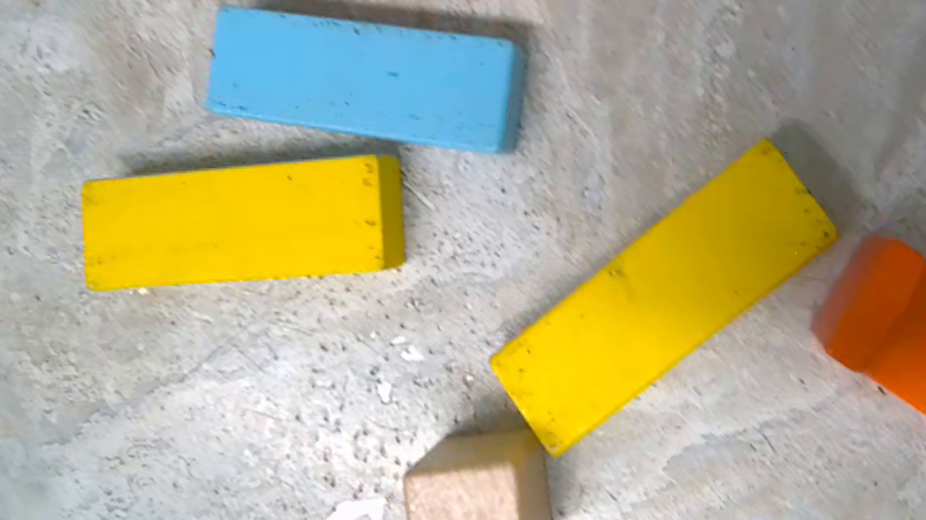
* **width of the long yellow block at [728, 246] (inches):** 1.1
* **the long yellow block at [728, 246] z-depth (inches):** 7.8
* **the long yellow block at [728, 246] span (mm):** 90
